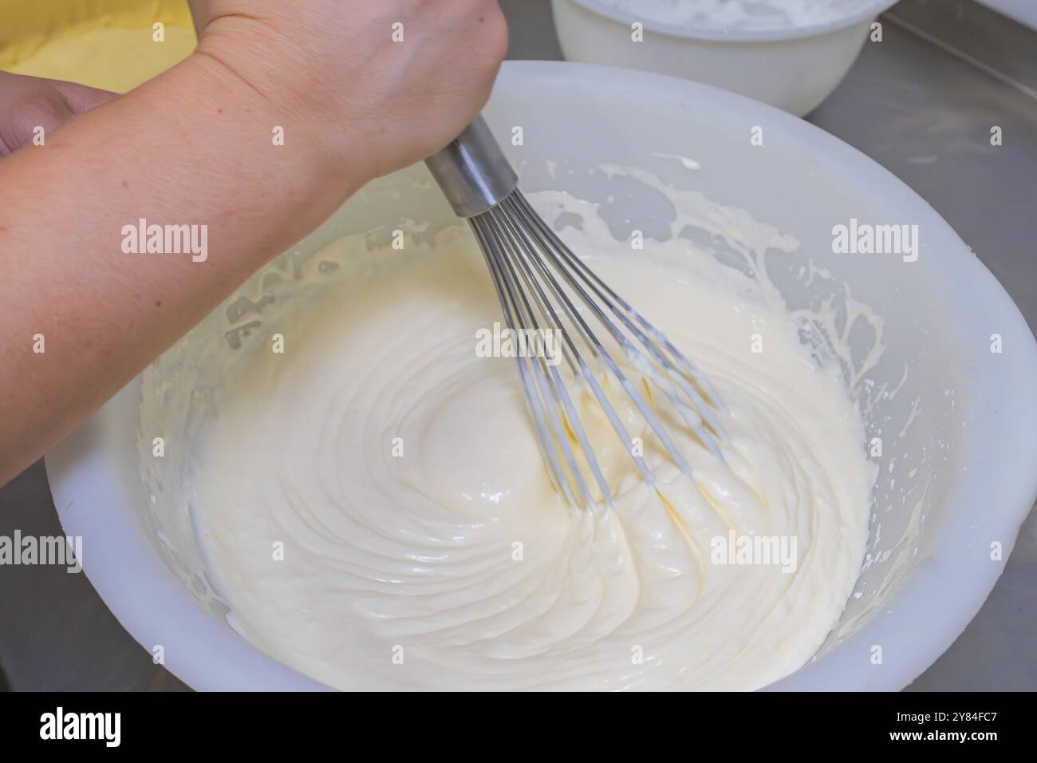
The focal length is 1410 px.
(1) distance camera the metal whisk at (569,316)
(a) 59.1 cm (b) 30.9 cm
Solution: (a) 59.1 cm
